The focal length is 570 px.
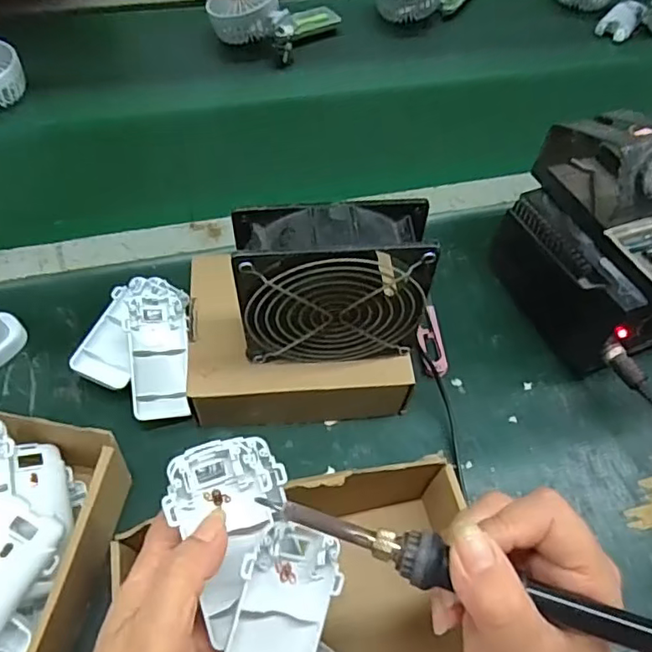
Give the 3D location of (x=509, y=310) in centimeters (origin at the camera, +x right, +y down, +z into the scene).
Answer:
(16.8, -1.4, 51.6)

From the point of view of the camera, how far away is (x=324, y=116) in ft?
2.255

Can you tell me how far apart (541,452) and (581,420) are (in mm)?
47

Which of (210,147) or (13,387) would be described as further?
(210,147)

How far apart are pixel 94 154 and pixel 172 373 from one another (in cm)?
30.2

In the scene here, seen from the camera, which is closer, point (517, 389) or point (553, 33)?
point (517, 389)

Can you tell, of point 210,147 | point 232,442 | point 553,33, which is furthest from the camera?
point 553,33

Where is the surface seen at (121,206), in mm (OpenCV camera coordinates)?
(-213, -125, 591)

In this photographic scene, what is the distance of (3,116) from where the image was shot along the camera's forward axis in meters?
0.619

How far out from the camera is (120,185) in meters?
0.596

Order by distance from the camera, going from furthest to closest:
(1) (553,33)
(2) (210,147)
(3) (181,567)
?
(1) (553,33) → (2) (210,147) → (3) (181,567)

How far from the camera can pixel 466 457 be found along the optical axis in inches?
17.09

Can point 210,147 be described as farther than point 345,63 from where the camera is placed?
No

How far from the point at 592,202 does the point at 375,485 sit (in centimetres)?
30.5

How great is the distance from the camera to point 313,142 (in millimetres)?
686

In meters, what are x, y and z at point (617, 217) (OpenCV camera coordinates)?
(0.219, -0.082, 0.426)

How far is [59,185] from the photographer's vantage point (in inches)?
22.56

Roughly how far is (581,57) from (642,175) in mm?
458

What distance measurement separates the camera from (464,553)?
22.5 centimetres

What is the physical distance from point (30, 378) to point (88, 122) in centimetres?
32.6

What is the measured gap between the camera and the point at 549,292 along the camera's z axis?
49.6cm

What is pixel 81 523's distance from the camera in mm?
323

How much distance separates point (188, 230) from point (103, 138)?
0.180m
